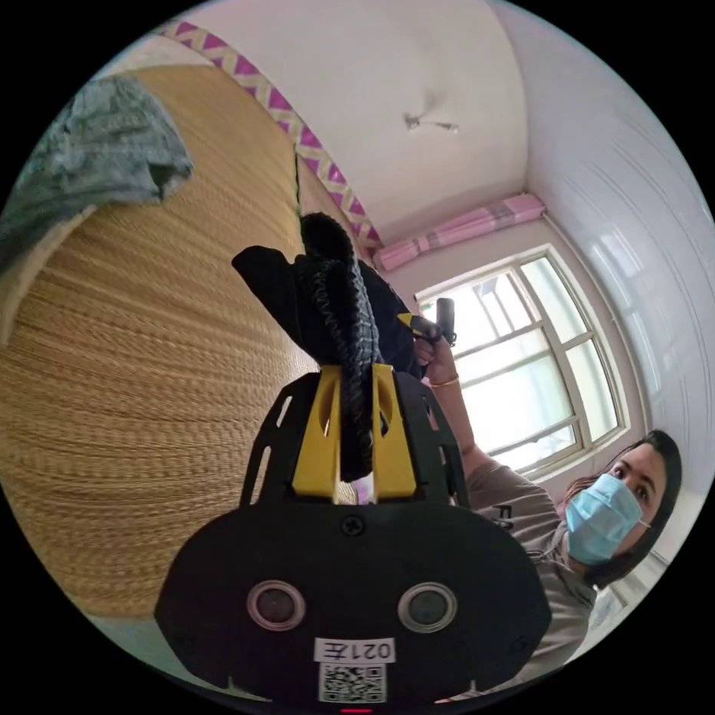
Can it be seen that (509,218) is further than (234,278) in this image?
Yes

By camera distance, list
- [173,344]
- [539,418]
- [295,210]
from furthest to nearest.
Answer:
[539,418], [295,210], [173,344]

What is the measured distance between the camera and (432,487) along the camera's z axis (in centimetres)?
6.0

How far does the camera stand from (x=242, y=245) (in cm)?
40.1

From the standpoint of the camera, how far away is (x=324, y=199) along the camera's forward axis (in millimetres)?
1527

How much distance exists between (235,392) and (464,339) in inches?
98.39

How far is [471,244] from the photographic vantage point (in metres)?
2.221

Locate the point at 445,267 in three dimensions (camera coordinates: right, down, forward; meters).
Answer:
(1.055, -1.075, 2.320)

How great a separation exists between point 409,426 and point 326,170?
7.920 ft

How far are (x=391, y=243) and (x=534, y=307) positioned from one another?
1.973 m

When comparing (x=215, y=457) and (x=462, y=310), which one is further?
(x=462, y=310)

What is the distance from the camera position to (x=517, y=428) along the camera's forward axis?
5.855 feet

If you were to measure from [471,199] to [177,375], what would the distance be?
3209 mm

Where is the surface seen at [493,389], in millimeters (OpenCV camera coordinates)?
(1460, 338, 2018)

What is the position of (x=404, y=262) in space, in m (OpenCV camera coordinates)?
(0.589, -1.186, 2.497)

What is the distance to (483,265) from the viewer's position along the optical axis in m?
2.139

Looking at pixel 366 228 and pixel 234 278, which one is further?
pixel 366 228

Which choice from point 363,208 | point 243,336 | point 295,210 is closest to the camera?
point 243,336

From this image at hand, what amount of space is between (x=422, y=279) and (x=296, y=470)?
2655 millimetres

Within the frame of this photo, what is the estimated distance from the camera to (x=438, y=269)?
92.62 inches

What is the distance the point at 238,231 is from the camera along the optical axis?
15.76 inches

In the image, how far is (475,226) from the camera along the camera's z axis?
206.2 centimetres

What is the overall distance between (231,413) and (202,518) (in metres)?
0.152
